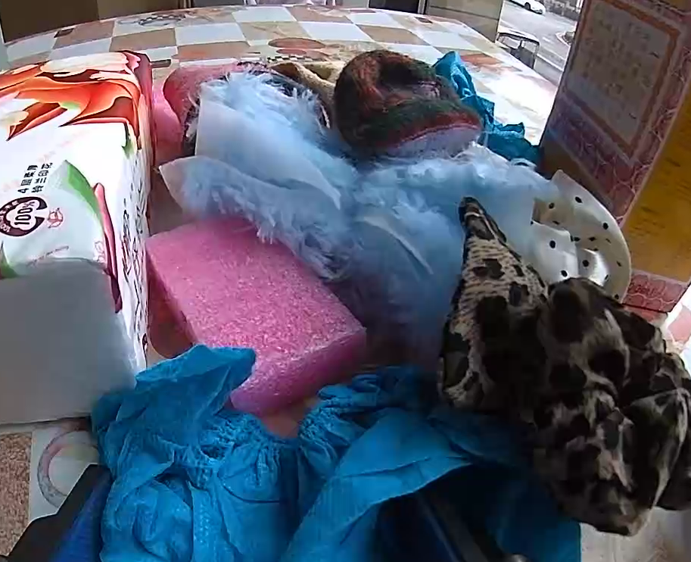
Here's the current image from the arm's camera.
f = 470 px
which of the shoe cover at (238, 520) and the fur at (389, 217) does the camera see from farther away the fur
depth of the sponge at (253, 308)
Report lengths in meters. 0.132 m
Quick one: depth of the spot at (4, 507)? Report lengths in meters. 0.092 m
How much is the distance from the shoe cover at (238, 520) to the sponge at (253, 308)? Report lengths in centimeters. 6.1 cm
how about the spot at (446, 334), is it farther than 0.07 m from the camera yes
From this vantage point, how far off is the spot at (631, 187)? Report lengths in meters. 0.156 m
